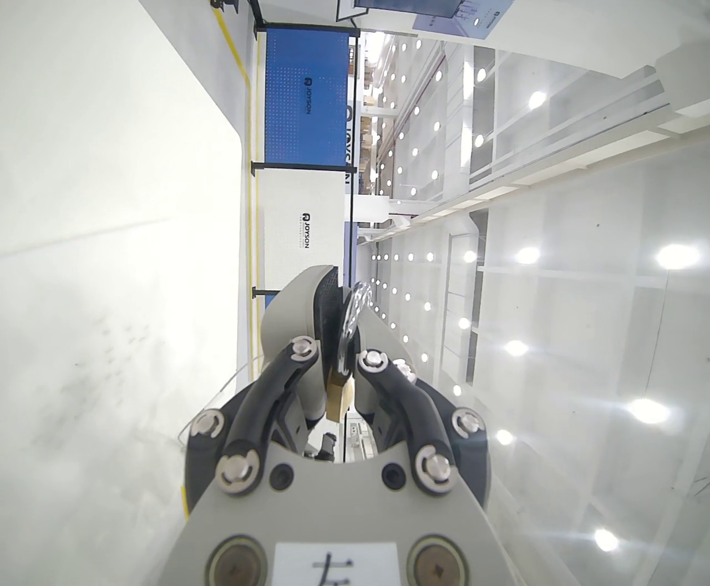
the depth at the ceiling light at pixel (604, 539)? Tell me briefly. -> Close to 320.0 cm.
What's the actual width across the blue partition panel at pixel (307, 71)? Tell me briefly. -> That'd be about 85.6 cm.
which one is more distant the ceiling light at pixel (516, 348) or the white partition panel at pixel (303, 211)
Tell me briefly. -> The more distant is the ceiling light.
